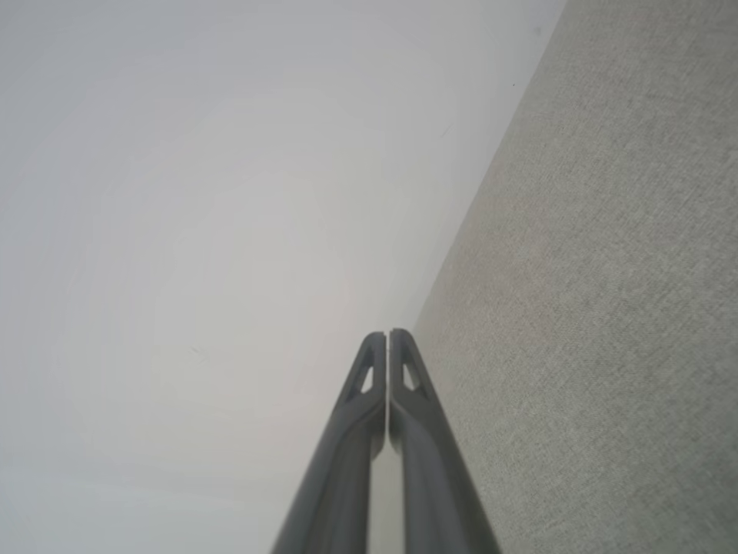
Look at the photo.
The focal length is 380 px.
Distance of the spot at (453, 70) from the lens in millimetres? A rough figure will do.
506 mm
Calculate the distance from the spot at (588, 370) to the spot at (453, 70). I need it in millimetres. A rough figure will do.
463 mm
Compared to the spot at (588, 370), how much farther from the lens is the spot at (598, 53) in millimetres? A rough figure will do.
59 mm
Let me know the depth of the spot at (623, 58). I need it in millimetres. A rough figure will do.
211 mm
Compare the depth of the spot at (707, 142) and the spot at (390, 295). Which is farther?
the spot at (390, 295)
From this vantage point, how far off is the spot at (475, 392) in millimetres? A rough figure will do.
272 mm
